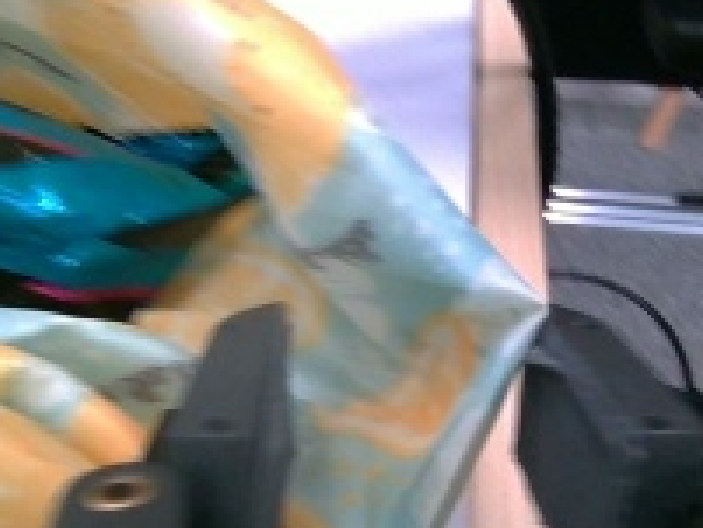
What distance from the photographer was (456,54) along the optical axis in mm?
320

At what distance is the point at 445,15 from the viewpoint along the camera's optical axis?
34.1 cm

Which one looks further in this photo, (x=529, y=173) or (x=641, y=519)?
(x=529, y=173)

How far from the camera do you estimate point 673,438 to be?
7.2cm

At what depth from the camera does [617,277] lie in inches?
47.00

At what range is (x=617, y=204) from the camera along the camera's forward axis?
4.291 feet

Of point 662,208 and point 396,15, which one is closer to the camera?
point 396,15

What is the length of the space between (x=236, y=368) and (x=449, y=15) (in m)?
0.288

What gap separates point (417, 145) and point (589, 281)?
0.972 metres

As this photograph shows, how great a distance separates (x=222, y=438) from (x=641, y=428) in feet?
0.134

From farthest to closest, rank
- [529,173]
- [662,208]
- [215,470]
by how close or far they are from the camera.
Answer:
[662,208] → [529,173] → [215,470]

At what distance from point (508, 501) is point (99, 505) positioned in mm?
139

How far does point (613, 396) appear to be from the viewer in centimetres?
8.0

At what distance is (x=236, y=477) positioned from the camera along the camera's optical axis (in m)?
0.072

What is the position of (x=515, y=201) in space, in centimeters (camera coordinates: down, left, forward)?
(-2.2, -5.7, 26.8)

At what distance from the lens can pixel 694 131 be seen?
1482 mm

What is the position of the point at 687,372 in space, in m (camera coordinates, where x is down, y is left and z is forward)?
(0.155, -0.475, 1.075)

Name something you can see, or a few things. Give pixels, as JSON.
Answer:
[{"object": "bag", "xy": [379, 302]}, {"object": "packet", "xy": [12, 204]}]
